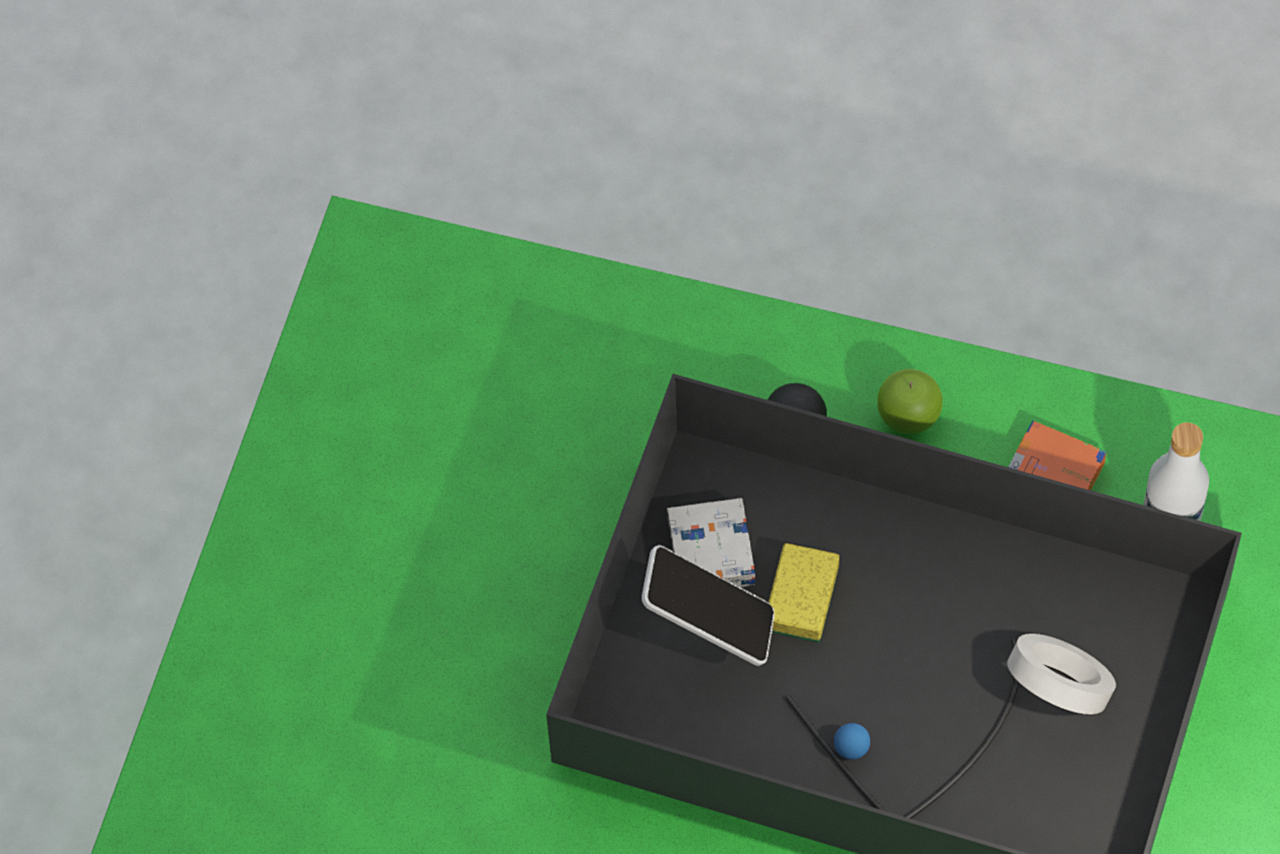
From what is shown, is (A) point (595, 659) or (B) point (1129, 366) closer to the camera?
(A) point (595, 659)

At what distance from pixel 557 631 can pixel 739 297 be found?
43.4 cm

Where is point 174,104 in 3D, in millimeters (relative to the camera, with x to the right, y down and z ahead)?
(-593, -411, 5229)

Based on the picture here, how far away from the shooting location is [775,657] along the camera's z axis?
13.723 feet

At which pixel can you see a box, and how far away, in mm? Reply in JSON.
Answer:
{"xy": [1058, 457], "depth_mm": 4255}

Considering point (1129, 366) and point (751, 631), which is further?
point (1129, 366)

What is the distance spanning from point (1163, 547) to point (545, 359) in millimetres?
685

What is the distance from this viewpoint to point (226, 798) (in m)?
4.129

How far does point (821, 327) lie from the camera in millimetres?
4363

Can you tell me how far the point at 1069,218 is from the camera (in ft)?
16.795

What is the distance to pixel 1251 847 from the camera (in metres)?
4.078

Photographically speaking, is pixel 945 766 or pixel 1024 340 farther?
pixel 1024 340

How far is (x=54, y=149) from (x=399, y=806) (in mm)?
1400

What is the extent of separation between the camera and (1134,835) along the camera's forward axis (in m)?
4.084

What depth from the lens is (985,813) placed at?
13.446ft

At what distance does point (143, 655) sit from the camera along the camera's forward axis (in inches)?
191.84

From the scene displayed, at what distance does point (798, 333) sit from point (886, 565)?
0.289 m

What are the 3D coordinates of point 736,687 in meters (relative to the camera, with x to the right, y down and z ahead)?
(0.098, 0.265, 4.169)
